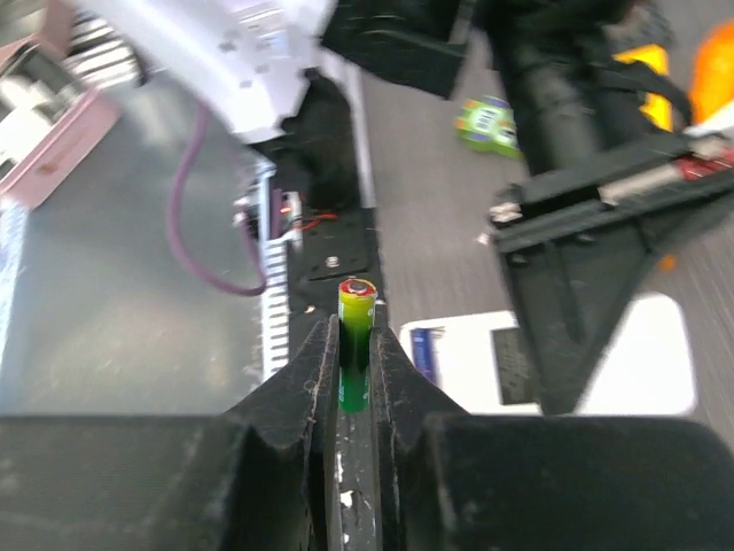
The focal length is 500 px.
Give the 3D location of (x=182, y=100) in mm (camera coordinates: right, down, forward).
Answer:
(-240, -228, 644)

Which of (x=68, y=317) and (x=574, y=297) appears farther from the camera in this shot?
(x=68, y=317)

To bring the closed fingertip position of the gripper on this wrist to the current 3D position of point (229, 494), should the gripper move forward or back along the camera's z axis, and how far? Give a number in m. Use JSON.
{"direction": "back", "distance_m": 0.113}

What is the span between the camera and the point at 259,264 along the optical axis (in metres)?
0.525

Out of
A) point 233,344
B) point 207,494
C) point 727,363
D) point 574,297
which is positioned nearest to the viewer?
point 207,494

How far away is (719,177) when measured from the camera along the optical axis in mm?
188

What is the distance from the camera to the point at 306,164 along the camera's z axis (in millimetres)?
415

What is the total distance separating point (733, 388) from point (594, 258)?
0.854ft

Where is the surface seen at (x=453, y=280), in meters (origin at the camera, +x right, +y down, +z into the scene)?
(0.081, 0.005, 0.465)

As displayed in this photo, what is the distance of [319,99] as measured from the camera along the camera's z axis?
0.398 meters

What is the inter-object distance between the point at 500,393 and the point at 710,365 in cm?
25.1

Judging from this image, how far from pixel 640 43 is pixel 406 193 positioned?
0.895 feet

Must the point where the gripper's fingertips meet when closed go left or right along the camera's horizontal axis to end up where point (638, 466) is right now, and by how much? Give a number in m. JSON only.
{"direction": "right", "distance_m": 0.022}

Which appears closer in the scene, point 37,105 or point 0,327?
point 0,327

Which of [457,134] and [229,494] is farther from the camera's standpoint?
[457,134]

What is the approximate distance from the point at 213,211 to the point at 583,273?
1.472 ft

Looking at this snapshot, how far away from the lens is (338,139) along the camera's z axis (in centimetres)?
42.3

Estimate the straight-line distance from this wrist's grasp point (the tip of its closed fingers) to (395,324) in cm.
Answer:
31.9

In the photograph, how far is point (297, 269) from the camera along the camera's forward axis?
50.7 cm

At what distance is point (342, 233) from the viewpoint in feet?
1.650

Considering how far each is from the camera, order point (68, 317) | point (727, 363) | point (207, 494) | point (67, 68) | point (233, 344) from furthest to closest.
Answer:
point (67, 68) → point (68, 317) → point (233, 344) → point (727, 363) → point (207, 494)

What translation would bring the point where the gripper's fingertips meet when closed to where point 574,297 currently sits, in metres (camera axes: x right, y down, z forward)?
(0.095, -0.008, 0.069)

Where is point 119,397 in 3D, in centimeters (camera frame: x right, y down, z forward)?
(-25.9, 12.8, 51.5)

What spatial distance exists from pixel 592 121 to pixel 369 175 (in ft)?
1.078

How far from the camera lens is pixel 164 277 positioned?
1.819 feet

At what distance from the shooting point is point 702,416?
0.376 m

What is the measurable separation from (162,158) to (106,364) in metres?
0.258
